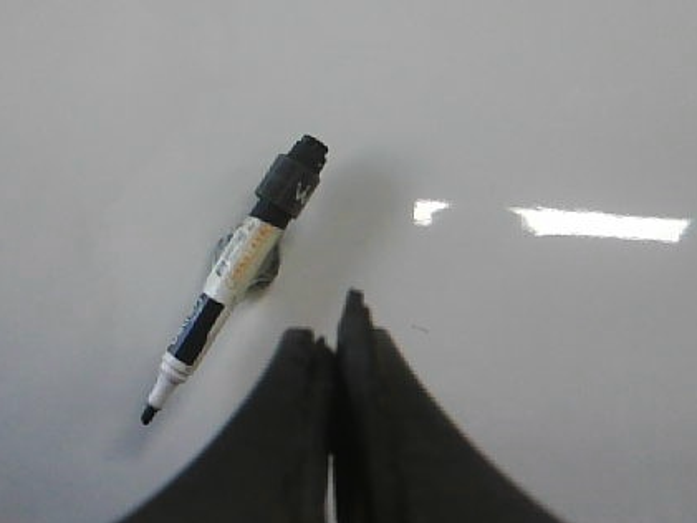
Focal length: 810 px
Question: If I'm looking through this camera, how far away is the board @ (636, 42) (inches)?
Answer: 14.6in

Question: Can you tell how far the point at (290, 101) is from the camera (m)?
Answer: 0.369m

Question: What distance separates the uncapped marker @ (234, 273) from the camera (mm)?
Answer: 341mm

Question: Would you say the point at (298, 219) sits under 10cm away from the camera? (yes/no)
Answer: No

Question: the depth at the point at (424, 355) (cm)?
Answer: 36.5cm

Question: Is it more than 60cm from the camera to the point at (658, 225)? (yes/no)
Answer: No

